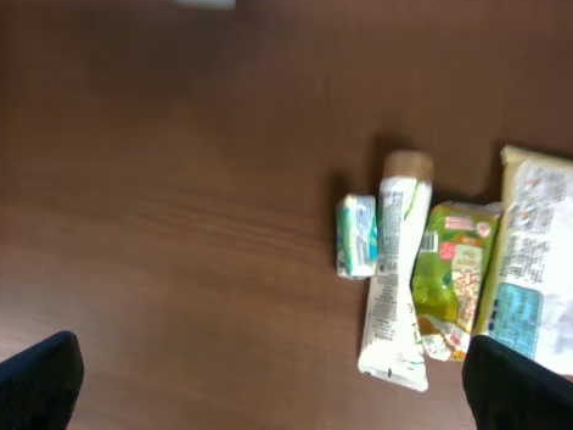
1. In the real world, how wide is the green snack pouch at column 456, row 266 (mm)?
My estimate is 58 millimeters.
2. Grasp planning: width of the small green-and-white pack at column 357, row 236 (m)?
0.037 meters wide.
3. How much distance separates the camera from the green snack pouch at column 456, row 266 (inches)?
The green snack pouch at column 456, row 266 sits about 13.7 inches away.
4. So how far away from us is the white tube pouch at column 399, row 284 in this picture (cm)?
The depth is 35.3 centimeters.
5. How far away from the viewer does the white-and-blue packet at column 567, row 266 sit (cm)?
I'd say 33.2 centimeters.
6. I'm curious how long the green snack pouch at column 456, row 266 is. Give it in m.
Around 0.143 meters long.
